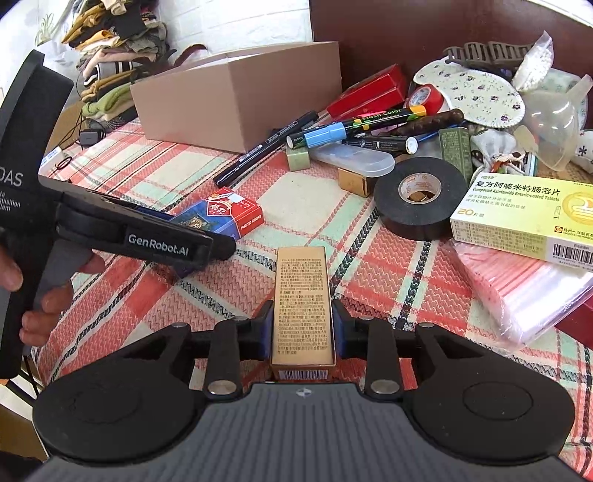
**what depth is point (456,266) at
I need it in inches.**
approx. 7 inches

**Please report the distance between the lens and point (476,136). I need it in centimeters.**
approx. 20 centimeters

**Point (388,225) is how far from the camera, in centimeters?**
approx. 21 centimeters

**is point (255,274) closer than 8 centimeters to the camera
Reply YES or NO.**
NO

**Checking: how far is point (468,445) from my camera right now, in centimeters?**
approx. 3 centimeters

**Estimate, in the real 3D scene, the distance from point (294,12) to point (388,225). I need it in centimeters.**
approx. 50 centimeters

